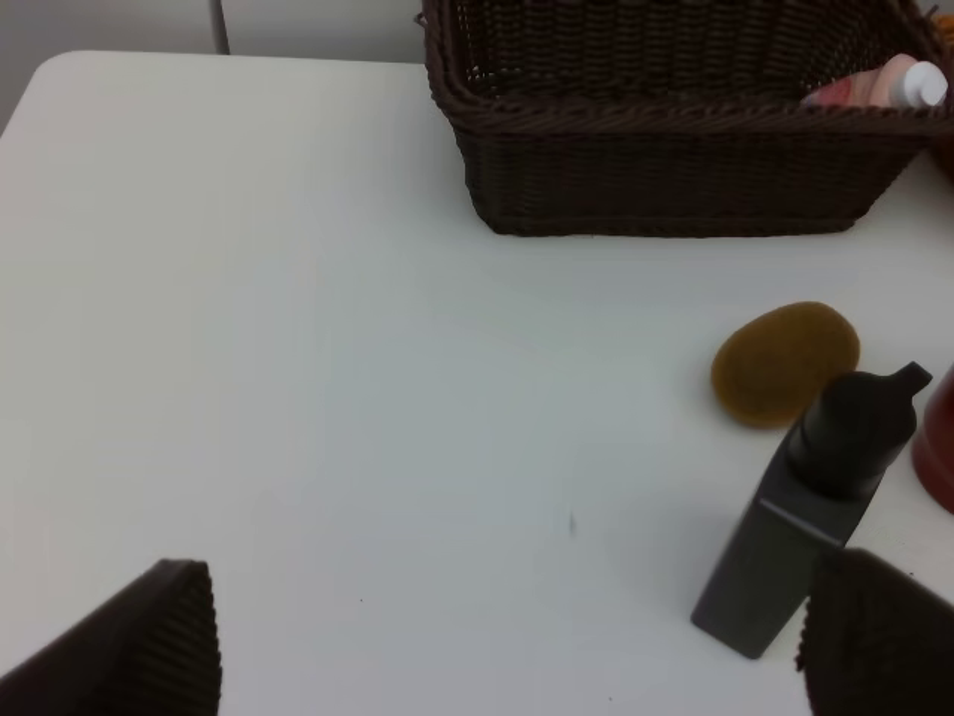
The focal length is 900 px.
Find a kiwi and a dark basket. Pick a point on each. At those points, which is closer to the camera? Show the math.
Kiwi: at (786, 363), depth ≈ 48.0 cm
Dark basket: at (671, 149), depth ≈ 53.6 cm
Comparison: 48.0 < 53.6
Answer: kiwi
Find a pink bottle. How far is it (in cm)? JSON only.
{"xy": [880, 82], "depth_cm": 56.4}
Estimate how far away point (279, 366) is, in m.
0.53
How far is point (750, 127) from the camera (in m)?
0.51
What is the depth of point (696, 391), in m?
0.53
